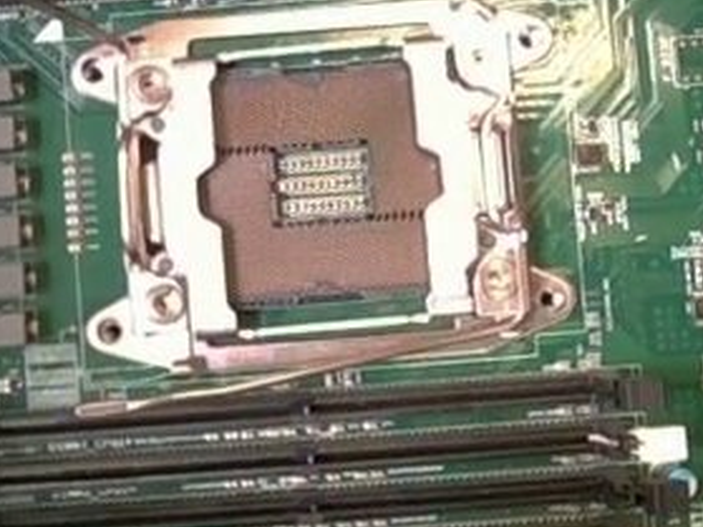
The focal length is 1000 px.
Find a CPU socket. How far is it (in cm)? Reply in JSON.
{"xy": [318, 197], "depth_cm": 21.3}
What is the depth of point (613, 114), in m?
0.212
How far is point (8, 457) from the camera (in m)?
0.213
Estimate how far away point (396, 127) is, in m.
0.212
